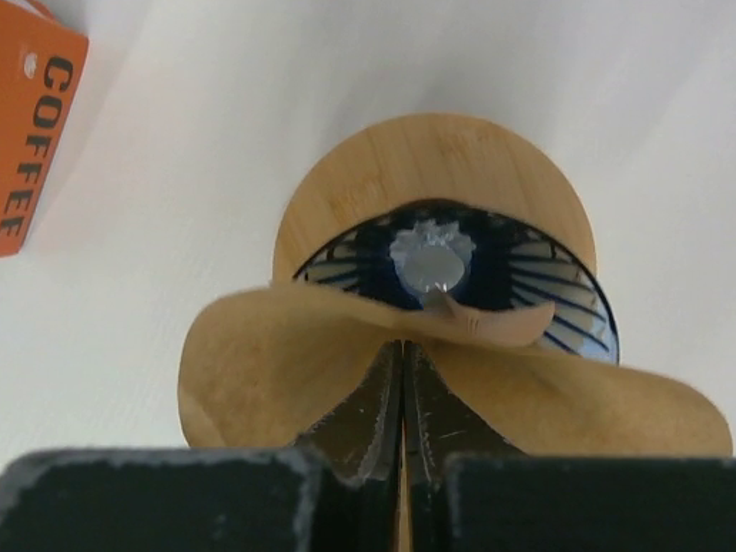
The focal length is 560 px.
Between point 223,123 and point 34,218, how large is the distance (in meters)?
0.121

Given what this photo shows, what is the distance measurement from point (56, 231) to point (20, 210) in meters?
0.022

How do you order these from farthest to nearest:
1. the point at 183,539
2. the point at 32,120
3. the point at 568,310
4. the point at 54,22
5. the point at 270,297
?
the point at 54,22 > the point at 32,120 > the point at 568,310 > the point at 270,297 > the point at 183,539

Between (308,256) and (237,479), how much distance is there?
0.175 m

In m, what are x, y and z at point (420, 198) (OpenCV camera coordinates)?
(0.019, -0.028, 0.201)

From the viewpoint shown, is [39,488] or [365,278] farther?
[365,278]

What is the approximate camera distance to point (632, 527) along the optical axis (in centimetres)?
2.9

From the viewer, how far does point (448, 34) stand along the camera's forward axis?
0.293m

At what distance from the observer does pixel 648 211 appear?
11.81 inches

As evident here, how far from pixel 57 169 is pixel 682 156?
0.344 m

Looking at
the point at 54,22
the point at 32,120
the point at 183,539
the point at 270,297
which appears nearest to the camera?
the point at 183,539

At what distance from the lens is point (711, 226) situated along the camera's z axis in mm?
298

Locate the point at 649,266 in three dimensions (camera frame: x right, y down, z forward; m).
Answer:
(0.159, -0.006, 0.304)

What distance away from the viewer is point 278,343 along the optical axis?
14.6 cm

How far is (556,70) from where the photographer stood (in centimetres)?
29.2

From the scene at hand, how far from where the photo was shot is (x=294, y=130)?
307 mm

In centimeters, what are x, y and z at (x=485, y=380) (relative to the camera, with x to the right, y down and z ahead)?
(3.4, 3.0, 15.6)

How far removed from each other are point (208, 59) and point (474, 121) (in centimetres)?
17.4

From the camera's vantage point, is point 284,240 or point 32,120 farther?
point 32,120

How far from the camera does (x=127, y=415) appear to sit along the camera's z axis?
1.119ft

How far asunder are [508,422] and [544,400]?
0.012 metres

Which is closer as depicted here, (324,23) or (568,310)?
(568,310)

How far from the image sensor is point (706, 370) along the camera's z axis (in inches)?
12.26
